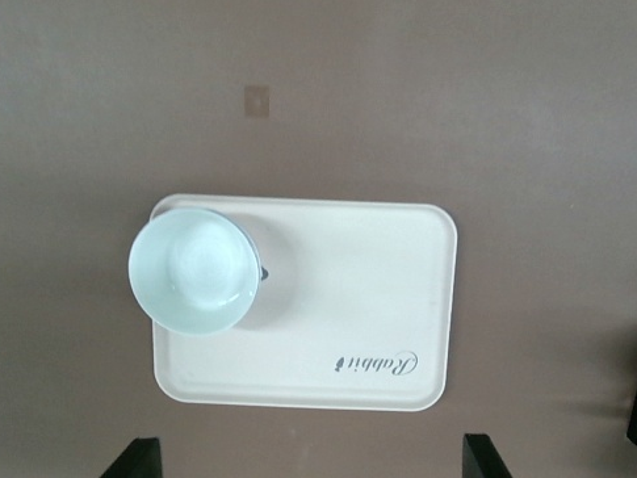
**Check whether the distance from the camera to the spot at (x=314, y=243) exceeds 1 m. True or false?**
false

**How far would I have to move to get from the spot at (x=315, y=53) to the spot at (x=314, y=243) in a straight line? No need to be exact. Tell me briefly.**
That's roughly 0.18 m.

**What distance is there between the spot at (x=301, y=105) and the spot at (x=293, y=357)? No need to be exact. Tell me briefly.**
Roughly 0.26 m in a straight line.

